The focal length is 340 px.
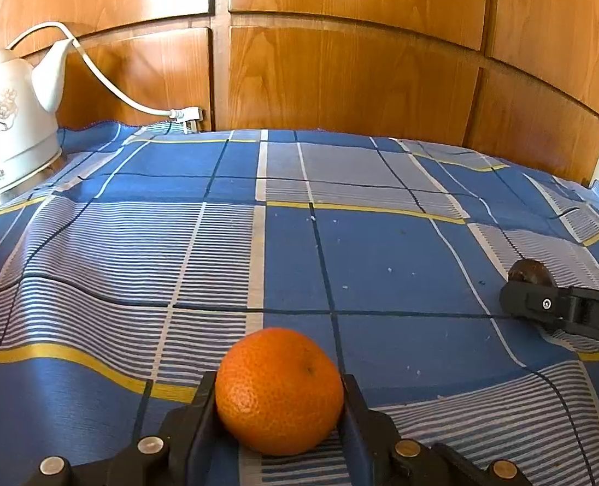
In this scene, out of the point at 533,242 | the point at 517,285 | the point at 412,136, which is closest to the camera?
the point at 517,285

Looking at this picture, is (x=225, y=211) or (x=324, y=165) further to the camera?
(x=324, y=165)

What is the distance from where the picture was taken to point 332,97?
43.7 cm

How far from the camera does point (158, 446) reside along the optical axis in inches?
2.44

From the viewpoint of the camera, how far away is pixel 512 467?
0.054 meters

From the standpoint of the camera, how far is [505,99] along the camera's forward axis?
0.442 m

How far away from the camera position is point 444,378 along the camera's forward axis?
0.130 m

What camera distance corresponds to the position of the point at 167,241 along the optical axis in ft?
0.635

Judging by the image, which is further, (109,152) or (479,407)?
(109,152)

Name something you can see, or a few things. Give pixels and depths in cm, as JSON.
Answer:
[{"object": "blue checked cloth", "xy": [183, 264], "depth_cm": 17.7}, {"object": "orange mandarin", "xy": [280, 391], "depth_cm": 8.5}]

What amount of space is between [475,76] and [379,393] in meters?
0.504

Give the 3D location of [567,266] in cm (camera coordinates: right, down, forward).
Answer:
(23.9, 0.9, 22.9)

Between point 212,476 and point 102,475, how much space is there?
1.57 inches

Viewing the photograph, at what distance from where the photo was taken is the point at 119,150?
337 millimetres

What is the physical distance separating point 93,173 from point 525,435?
37.7cm

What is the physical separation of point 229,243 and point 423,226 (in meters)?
0.145

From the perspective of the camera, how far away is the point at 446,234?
9.43 inches

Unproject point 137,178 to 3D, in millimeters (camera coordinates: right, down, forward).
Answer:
(-138, -60, 264)
